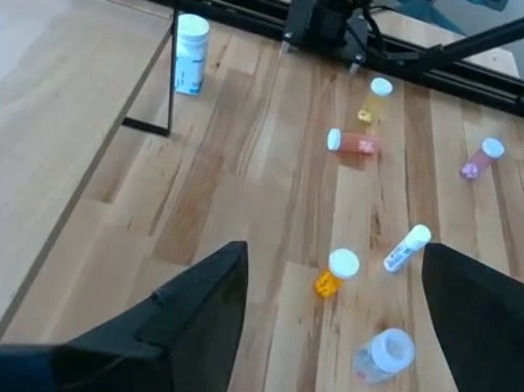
In image pixel coordinates, with x growing rightward, does the white bottle near (192, 26) have a larger x value than the white cap near (344, 264)? Answer in JSON. -> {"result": "no"}
A vertical partition drawn in the image halfway between the white cap near (344, 264) and the white bottle near (192, 26) splits the picture in two. Which part holds the white cap near (344, 264): left or right? Answer in JSON. -> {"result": "right"}
Cutting away the image from the bottom up, is the white bottle near (192, 26) gone before the white cap near (344, 264)? Answer in JSON. -> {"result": "no"}
